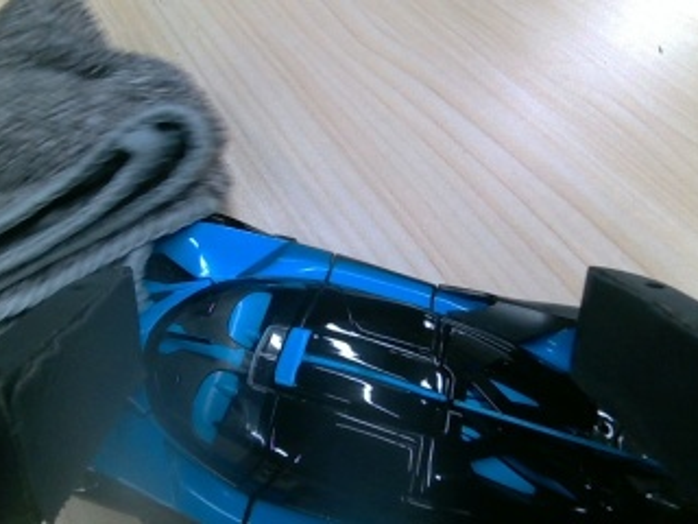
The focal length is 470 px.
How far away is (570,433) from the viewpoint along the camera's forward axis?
8.1cm

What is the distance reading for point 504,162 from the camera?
16.4 centimetres

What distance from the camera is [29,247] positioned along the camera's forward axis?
104mm

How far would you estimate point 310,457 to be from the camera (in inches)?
3.14

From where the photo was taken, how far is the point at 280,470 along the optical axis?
80mm

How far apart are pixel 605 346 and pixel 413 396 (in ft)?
0.11

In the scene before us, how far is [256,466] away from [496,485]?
40mm

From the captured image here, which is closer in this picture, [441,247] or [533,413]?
[533,413]

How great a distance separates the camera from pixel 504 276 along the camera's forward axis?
140 millimetres

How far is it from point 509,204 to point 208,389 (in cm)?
11.0

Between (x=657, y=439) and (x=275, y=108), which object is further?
(x=275, y=108)

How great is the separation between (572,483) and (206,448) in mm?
63

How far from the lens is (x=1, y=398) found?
1.99 inches

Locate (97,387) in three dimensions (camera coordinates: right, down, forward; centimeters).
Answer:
(-3.8, 1.9, 6.9)

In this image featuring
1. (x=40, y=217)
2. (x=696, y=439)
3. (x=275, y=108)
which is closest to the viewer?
(x=696, y=439)

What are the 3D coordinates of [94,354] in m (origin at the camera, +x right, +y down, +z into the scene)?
(-0.038, 0.014, 0.068)

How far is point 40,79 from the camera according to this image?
0.400ft

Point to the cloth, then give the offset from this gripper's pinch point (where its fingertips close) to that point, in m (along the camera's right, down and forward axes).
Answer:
(5,206), offset (-0.083, -0.022, -0.006)
